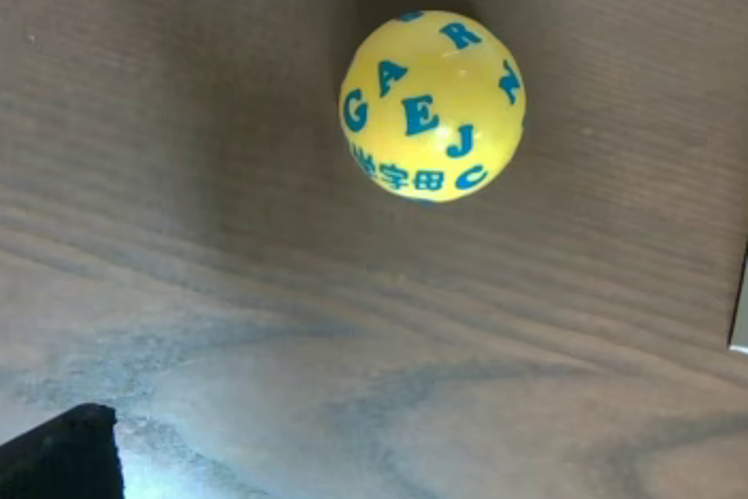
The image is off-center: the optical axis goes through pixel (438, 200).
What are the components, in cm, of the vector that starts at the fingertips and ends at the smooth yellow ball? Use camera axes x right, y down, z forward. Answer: (-0.1, -6.8, 12.1)
